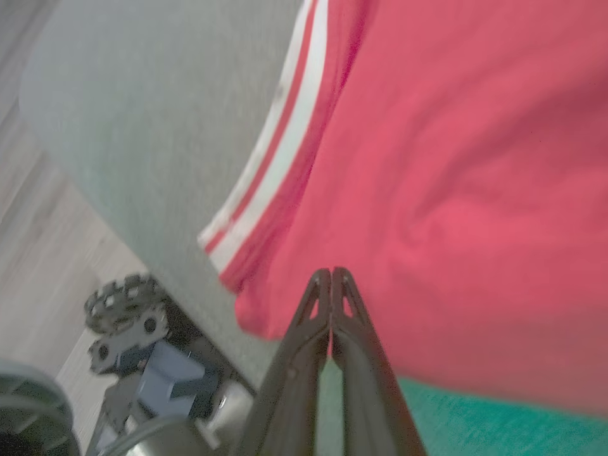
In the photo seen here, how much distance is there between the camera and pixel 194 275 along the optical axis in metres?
0.190

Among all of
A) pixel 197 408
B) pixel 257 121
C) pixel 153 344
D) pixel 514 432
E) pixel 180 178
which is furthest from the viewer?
pixel 153 344

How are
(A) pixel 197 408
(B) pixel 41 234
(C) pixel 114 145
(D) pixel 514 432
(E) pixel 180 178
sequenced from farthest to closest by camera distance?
(B) pixel 41 234 → (A) pixel 197 408 → (C) pixel 114 145 → (E) pixel 180 178 → (D) pixel 514 432

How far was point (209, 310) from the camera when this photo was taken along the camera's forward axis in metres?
0.178

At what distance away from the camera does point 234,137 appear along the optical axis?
0.630ft

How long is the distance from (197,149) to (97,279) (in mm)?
778

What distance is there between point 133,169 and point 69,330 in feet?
2.634

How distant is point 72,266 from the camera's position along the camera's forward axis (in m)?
0.874

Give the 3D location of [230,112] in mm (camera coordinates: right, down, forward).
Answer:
(-44, -70, 198)

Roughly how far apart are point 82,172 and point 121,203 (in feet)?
0.246

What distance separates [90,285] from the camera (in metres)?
0.820

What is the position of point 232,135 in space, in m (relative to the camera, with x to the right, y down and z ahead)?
(-0.042, -0.055, 0.193)

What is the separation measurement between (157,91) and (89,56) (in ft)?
0.509

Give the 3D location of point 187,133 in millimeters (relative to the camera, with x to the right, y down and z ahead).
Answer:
(-77, -62, 218)

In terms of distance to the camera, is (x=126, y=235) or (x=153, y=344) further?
(x=153, y=344)

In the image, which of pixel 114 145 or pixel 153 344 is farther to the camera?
pixel 153 344

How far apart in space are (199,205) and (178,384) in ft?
0.811

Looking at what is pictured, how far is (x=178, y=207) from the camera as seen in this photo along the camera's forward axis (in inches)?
8.22

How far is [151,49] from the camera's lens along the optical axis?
0.885ft

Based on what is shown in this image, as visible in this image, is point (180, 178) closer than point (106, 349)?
Yes

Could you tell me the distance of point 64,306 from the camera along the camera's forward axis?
84.7cm

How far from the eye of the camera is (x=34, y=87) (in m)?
0.400

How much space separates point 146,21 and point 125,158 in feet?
0.422
